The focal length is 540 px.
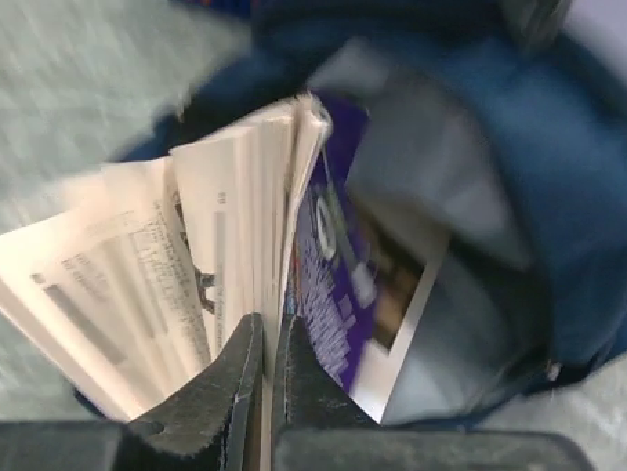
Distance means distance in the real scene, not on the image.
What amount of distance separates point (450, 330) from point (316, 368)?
308 millimetres

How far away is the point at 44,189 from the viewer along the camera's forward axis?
0.392m

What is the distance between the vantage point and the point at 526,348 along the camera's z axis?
1.271 ft

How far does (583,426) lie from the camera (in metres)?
0.499

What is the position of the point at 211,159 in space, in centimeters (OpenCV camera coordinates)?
(-3.0, -2.2, 16.1)

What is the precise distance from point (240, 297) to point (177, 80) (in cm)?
38.2

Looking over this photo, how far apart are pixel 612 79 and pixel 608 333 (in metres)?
0.140

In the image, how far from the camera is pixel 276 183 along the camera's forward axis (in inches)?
5.61

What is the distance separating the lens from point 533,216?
0.214m

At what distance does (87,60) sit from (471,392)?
16.07 inches

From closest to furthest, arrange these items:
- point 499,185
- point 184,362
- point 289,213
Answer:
1. point 289,213
2. point 184,362
3. point 499,185

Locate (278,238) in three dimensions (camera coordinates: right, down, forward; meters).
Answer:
(-0.009, 0.001, 0.143)

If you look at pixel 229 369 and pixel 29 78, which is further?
pixel 29 78

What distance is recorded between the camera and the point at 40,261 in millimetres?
168

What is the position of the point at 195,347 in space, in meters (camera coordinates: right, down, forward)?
(-0.041, 0.039, 0.186)

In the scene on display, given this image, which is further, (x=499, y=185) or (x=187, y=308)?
(x=499, y=185)

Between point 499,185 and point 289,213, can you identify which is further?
point 499,185

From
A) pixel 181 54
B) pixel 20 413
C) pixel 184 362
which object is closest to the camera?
pixel 184 362

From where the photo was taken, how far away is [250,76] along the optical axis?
0.899 feet

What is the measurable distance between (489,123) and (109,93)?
0.356 m

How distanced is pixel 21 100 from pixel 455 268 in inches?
14.11

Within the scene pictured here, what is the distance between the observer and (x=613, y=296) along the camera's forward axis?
25.8cm

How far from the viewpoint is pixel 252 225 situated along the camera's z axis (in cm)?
15.1
